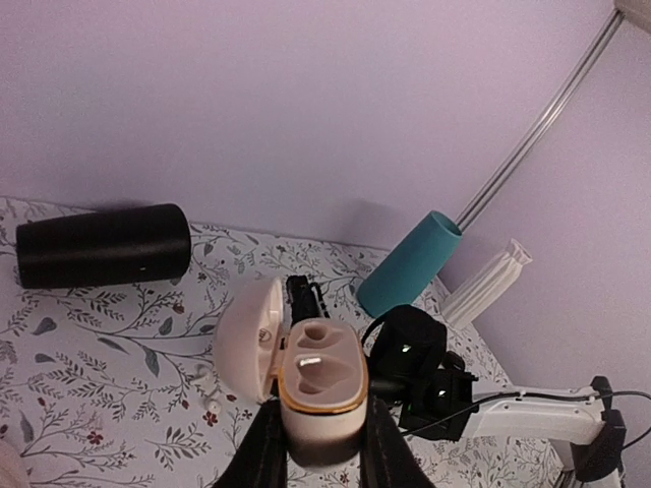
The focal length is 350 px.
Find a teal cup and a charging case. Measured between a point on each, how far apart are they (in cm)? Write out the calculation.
Teal cup: at (412, 264), depth ~ 56.6 cm
Charging case: at (319, 370), depth ~ 8.1 cm
Difference across the image ~ 15.1 cm
Depth difference = 56.6 - 8.1 = 48.5 cm
Straight-line distance = sqrt(difference across the image**2 + depth difference**2) = sqrt(15.1**2 + 48.5**2) = 50.8 cm
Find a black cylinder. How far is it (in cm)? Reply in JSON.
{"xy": [132, 244], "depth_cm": 35.1}
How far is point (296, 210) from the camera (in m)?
0.64
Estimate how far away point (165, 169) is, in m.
0.46
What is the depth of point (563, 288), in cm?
69.7
